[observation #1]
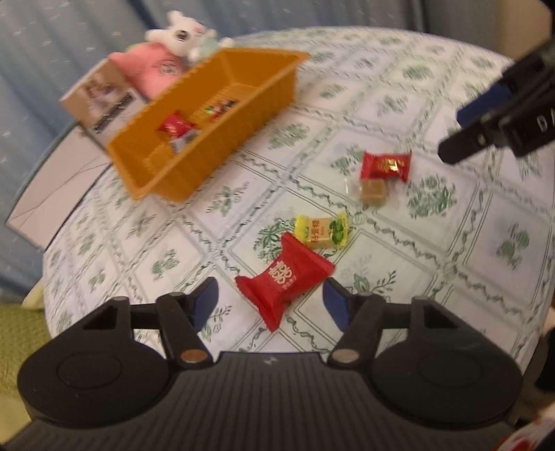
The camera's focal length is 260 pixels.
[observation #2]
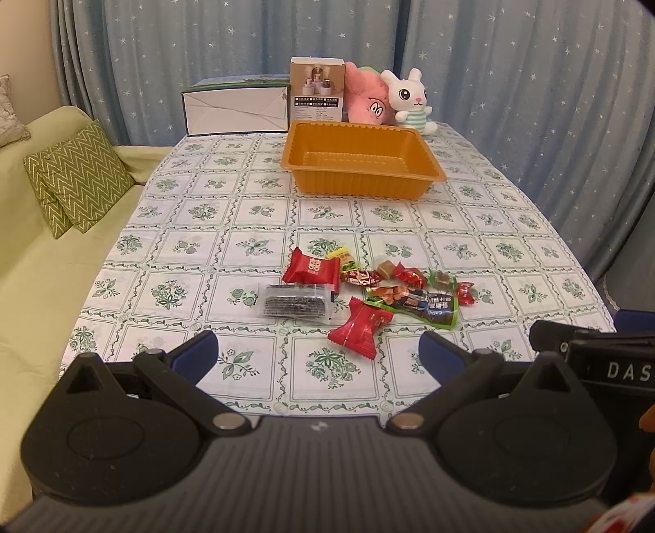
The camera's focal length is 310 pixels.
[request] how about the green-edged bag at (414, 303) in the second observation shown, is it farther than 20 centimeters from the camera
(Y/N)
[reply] Y
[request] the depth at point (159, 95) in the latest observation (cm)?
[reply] It's about 103.1 centimeters away.
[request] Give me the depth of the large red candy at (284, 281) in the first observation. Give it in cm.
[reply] Somewhere near 17.3 centimeters.
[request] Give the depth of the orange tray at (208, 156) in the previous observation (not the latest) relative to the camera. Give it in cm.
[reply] Approximately 27.8 centimeters.
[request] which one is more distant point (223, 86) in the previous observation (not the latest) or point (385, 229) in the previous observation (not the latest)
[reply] Point (223, 86) in the previous observation (not the latest) is farther.
